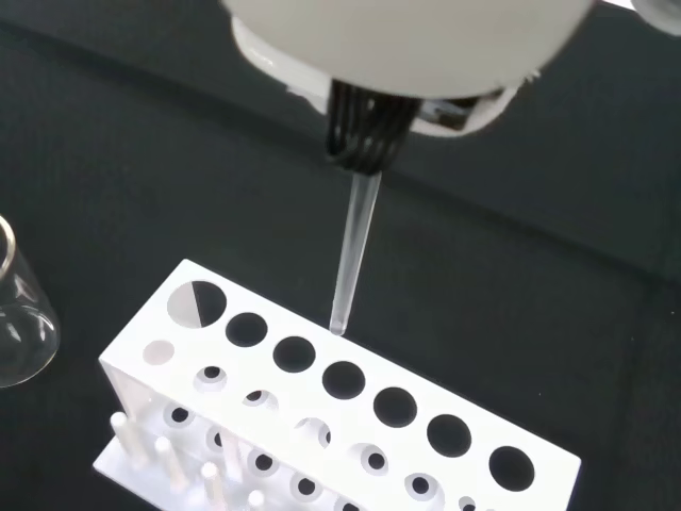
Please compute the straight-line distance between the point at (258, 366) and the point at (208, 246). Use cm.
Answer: 16.9 centimeters
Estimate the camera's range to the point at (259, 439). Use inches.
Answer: 12.1 inches
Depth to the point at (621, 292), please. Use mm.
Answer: 479 millimeters
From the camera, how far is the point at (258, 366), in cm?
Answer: 32.9 centimeters
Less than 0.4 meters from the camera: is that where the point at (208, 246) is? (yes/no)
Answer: No
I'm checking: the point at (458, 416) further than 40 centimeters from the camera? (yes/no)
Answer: No
